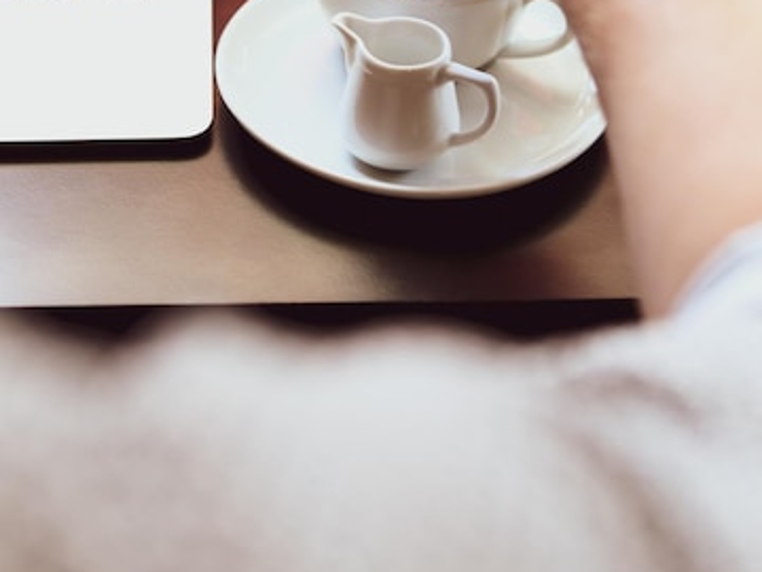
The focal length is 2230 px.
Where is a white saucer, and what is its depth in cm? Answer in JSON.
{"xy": [310, 92], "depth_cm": 94.1}
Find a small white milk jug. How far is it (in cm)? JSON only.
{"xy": [405, 92], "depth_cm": 88.1}
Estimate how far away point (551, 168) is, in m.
0.908
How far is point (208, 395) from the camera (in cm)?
56.9
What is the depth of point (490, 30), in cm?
92.9
